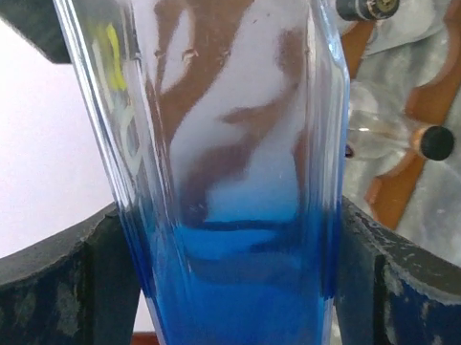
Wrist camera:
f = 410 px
> left or right: which way must the black cap @ [436, 143] shift to be centred horizontally in the frame? Return JSON.
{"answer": "left"}
> Would the black cap @ [436, 143] be narrow enough to fit between fingers spread 5.8 centimetres apart? Return JSON.
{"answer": true}
